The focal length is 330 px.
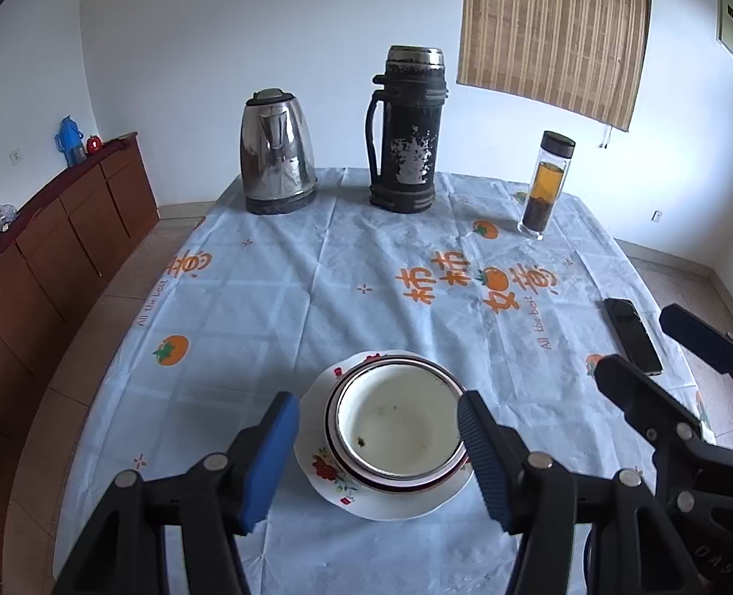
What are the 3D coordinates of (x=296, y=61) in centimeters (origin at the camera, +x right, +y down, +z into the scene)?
(-39.5, -131.4, 143.1)

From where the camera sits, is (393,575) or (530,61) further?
(530,61)

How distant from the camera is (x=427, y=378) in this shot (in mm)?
276

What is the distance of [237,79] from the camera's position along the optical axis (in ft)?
4.905

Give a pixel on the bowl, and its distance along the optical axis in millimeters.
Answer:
(400,430), 286 millimeters

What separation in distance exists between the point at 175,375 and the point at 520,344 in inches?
18.28

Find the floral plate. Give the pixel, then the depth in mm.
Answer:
(386, 504), 241 mm

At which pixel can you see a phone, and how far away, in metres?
[632, 334], 0.405 metres

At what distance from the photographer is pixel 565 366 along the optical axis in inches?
14.87

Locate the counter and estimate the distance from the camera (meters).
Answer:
(290,291), 0.472 meters

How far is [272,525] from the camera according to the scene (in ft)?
0.812

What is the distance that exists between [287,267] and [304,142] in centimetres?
28.0

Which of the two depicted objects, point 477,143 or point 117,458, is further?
point 477,143

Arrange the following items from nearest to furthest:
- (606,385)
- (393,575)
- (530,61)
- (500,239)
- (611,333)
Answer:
(606,385)
(393,575)
(611,333)
(500,239)
(530,61)

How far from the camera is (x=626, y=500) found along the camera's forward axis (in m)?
0.052

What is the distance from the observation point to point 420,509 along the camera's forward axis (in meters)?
0.230

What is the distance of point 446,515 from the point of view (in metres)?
0.256

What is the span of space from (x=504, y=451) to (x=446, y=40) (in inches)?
74.93

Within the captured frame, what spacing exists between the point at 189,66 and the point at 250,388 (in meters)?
2.099

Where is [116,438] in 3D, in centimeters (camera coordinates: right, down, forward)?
(-31.6, 17.1, 28.9)

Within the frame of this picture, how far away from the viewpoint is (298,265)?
0.514 metres
